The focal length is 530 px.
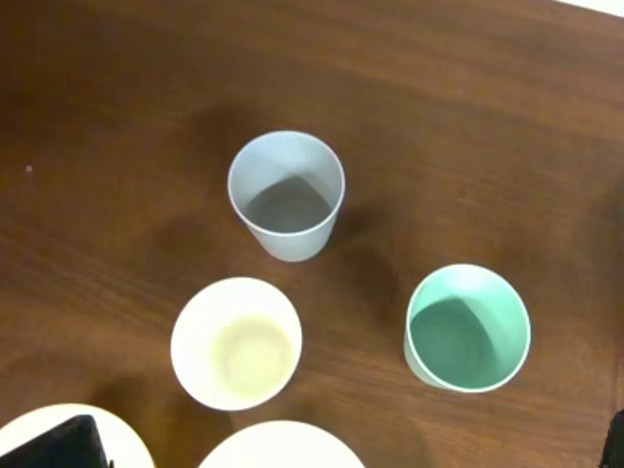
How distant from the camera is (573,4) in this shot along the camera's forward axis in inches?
20.20

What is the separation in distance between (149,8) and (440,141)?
0.308 metres

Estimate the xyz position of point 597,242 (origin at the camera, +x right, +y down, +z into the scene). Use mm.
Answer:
(237, 7, 414)

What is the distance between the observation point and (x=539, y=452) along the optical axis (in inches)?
13.96

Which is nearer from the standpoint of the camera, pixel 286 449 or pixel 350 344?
pixel 286 449

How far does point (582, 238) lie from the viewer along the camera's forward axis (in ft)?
1.366

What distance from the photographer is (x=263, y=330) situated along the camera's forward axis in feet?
1.264

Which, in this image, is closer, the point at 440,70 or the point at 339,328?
the point at 339,328

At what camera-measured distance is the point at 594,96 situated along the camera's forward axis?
470 millimetres

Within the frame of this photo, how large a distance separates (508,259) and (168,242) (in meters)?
0.274

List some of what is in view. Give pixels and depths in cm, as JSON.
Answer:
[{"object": "cream cup", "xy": [236, 341], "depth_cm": 38.9}, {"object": "green cup", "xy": [466, 326], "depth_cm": 38.0}, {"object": "grey cup", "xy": [286, 196], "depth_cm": 42.3}]

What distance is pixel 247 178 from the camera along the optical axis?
1.247 ft

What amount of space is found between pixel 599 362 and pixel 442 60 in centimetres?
30.1

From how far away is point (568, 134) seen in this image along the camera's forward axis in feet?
1.492

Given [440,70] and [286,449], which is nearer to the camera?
[286,449]

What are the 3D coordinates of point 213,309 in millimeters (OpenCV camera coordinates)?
(-62, 48, 342)

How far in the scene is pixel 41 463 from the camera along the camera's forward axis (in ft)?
0.260

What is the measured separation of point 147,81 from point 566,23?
15.98 inches
